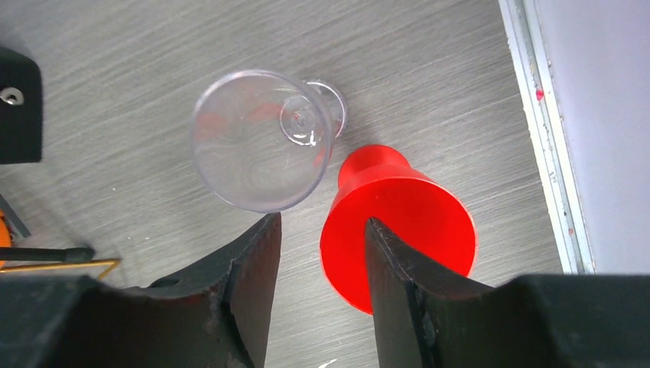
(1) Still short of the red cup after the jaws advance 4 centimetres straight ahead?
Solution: No.
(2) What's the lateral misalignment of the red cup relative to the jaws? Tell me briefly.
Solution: Looks like 3 centimetres to the right.
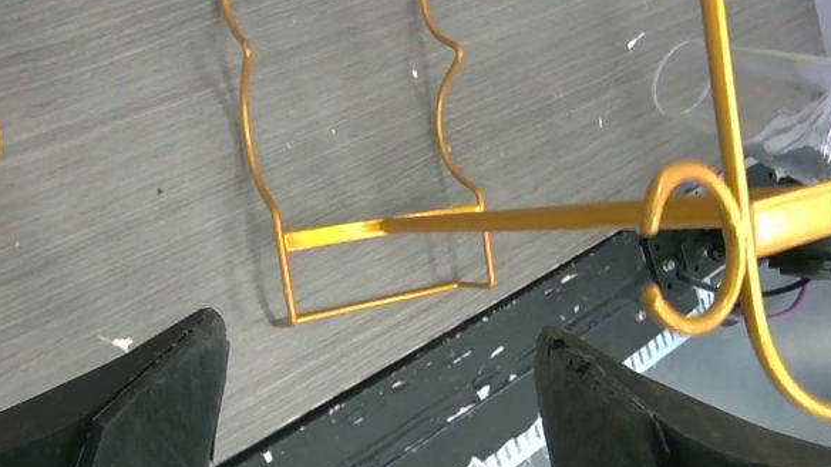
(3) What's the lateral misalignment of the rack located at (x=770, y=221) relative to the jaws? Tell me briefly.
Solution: Looks like 8 centimetres to the right.
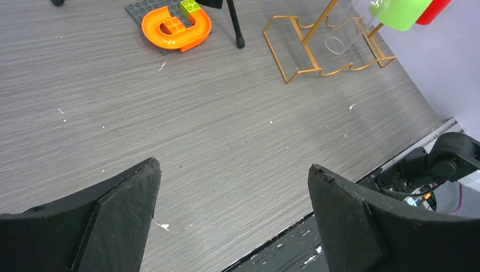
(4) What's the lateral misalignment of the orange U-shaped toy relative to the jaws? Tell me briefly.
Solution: Looks like 14 centimetres to the left.
